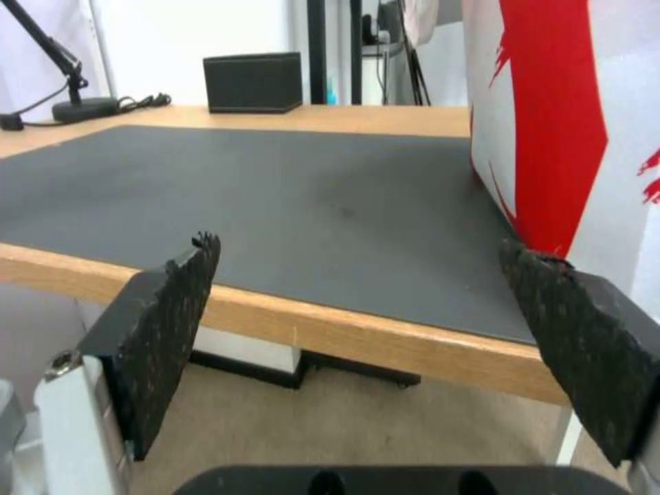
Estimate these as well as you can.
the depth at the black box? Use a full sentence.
Along the camera's viewing axis, the black box is 0.761 m out.
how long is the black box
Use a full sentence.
A ruler laid along the black box would read about 0.225 m.
